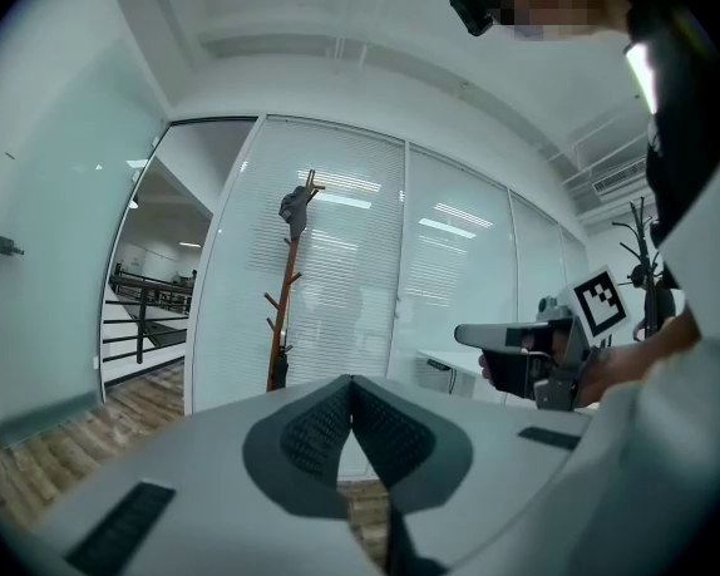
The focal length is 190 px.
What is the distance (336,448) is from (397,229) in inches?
43.12

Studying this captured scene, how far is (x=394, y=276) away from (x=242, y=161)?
1.156m

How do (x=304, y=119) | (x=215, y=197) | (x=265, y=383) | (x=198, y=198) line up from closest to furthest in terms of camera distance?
1. (x=265, y=383)
2. (x=304, y=119)
3. (x=198, y=198)
4. (x=215, y=197)

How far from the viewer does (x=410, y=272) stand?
104.5cm

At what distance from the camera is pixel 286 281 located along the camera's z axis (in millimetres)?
730

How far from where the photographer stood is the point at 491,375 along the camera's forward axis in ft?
0.701

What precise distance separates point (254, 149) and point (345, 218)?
77.1 centimetres

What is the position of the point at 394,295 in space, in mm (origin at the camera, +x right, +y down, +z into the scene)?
(187, 41, 1017)

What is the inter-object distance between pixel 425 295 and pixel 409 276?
0.477 ft

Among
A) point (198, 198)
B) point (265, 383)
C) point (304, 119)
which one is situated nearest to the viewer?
point (265, 383)

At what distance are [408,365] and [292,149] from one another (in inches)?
57.78

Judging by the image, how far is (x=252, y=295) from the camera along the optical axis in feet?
2.821

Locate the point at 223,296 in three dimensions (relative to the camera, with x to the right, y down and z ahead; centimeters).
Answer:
(-68.5, 4.9, 82.1)

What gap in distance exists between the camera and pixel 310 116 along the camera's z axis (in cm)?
99.5

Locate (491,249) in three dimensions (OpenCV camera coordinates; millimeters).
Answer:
(959, -275, 1227)

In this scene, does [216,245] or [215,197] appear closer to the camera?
[216,245]

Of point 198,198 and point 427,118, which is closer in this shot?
point 427,118

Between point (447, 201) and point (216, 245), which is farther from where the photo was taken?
point (447, 201)

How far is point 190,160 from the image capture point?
4.100 feet

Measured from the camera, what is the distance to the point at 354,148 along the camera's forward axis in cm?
107.6

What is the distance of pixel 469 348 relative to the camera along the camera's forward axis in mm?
1090

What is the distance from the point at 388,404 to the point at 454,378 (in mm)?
1231

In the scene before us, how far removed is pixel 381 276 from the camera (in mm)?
1014
